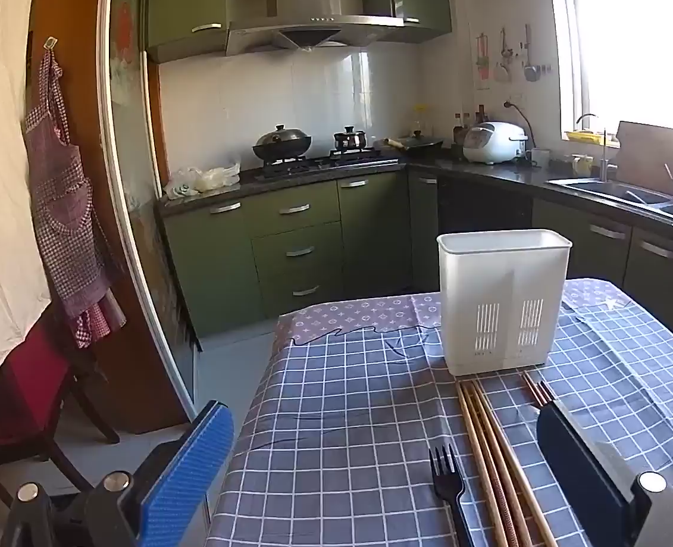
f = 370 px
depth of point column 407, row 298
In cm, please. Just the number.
61
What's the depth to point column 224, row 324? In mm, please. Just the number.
1879
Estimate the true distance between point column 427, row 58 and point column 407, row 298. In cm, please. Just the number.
224
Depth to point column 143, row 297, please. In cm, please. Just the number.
111
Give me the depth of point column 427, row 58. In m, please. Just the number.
2.17
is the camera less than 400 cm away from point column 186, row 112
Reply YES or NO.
YES.
